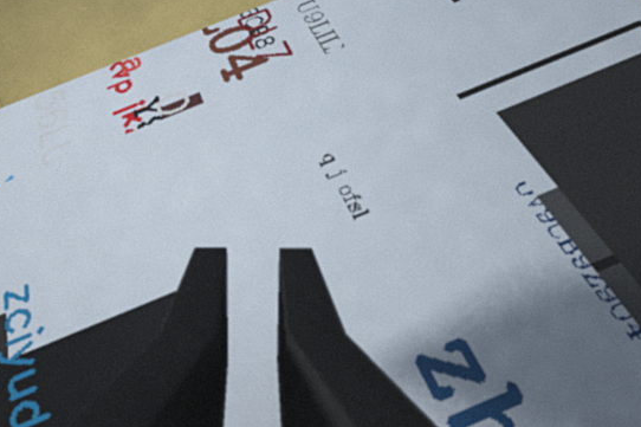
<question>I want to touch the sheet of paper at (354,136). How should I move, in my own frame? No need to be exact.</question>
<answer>1 in right, 1 in up and 2 in forward</answer>
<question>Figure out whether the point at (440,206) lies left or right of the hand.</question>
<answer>right</answer>
